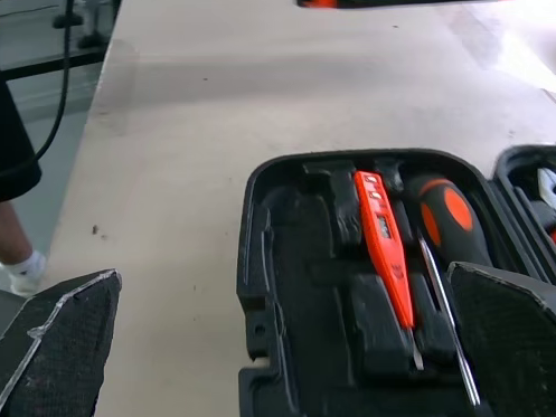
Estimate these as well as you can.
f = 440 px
The camera sees point (x=270, y=79) at a depth of 37.5 cm.
distance from point (x=394, y=54) to the slim orange tester at (x=387, y=261) is roughly 24.4 cm
Comparing how far the slim orange tester at (x=387, y=261) and point (x=499, y=167) are from the camera, the farther is point (x=499, y=167).
In this image, the depth of point (x=6, y=305) is roughly 35.2 cm.
From the lens, point (x=360, y=55) is about 39.5 cm away.
The camera is separated from point (x=394, y=54) by 39.9 cm.
Given point (x=219, y=353) and point (x=188, y=63), the farther one from the lens is point (x=188, y=63).
